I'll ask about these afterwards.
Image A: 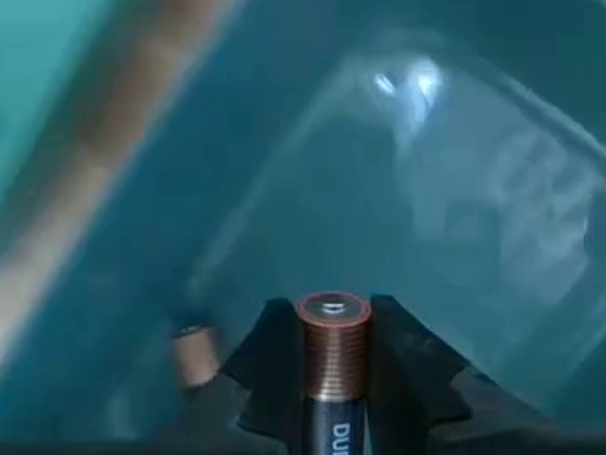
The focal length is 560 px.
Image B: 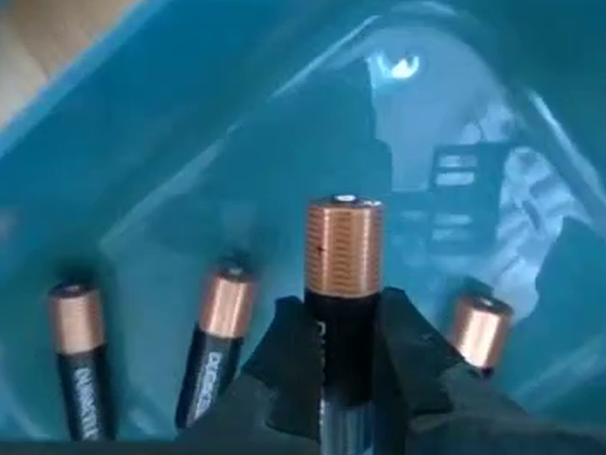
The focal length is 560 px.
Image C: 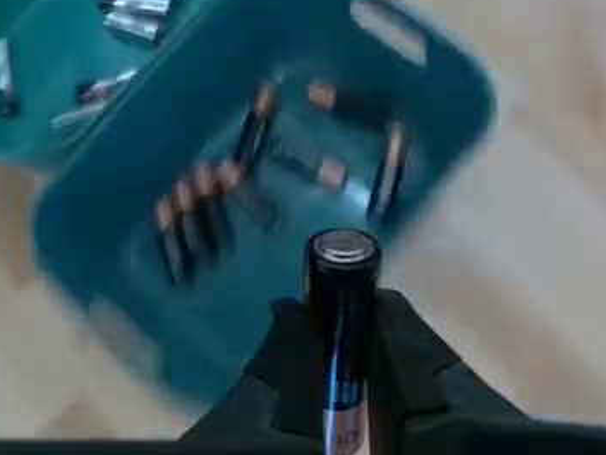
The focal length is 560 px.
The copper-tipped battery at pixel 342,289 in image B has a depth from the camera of 98 millimetres.
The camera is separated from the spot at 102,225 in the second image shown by 146 millimetres.
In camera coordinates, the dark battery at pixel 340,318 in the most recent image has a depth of 94 millimetres.
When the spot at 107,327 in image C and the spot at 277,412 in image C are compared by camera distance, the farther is the spot at 107,327 in image C.
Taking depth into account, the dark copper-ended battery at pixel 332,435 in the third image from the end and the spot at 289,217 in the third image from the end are 90 millimetres apart.
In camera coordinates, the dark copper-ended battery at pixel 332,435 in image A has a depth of 93 millimetres.
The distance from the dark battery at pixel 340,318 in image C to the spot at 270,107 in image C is 256 millimetres.
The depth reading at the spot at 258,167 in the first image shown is 166 millimetres.
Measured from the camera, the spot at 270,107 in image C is 334 millimetres away.
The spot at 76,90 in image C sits 345 millimetres from the camera.
